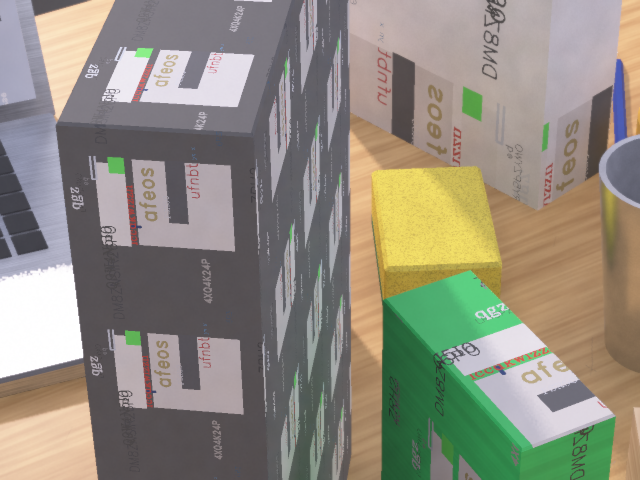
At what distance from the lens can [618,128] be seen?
1000 mm

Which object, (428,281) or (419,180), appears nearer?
(428,281)

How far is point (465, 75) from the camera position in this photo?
3.091 ft

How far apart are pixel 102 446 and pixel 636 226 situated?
1.094 feet

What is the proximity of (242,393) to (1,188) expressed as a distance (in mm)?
471

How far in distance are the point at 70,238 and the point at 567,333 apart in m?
0.426

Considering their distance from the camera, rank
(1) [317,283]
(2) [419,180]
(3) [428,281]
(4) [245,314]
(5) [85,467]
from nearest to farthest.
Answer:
(4) [245,314]
(1) [317,283]
(5) [85,467]
(3) [428,281]
(2) [419,180]

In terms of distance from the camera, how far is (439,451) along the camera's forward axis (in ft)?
1.988

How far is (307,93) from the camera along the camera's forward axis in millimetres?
557

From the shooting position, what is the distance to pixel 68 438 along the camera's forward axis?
0.806 m

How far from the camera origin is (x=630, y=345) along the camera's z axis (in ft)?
2.720

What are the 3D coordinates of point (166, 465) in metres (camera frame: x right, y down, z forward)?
(-0.046, 0.067, 0.528)

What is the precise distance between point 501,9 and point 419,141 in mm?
118

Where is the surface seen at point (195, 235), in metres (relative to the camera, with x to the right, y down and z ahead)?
(-0.034, -0.001, 0.476)

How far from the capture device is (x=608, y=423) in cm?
56.2

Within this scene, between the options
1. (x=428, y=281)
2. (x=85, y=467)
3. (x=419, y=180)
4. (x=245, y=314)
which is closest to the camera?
(x=245, y=314)

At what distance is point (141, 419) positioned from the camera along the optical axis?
20.41 inches

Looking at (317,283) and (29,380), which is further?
(29,380)

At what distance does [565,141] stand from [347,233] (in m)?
0.259

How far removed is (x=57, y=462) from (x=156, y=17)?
337 millimetres

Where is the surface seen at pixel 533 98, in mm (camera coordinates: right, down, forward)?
(110, -73, 911)

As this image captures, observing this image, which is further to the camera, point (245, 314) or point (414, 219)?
point (414, 219)

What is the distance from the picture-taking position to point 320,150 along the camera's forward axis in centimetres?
60.2
